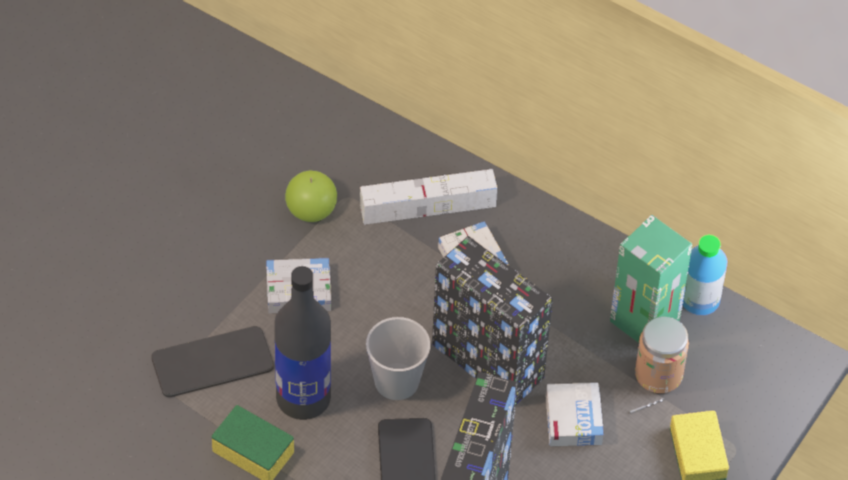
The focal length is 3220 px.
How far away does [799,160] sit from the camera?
4.598 metres

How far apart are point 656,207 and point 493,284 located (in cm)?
62.0

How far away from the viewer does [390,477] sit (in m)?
4.385

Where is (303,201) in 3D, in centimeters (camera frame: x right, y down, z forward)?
(-17.2, -5.5, 458.3)

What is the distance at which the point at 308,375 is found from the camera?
14.273 feet

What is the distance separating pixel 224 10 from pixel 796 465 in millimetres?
1178

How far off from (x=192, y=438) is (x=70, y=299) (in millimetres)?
290

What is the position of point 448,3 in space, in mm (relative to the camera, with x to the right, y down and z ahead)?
(37, -353, 4811)

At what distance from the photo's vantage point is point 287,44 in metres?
5.147

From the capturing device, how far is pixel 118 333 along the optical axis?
4.517m

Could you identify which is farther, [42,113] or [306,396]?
[42,113]

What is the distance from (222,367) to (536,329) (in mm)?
455

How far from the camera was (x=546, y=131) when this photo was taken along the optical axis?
16.105 ft

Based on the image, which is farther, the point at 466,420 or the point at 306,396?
the point at 306,396

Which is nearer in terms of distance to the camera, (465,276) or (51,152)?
(465,276)

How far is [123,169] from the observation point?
4.679m

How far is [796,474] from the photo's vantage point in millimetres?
5214
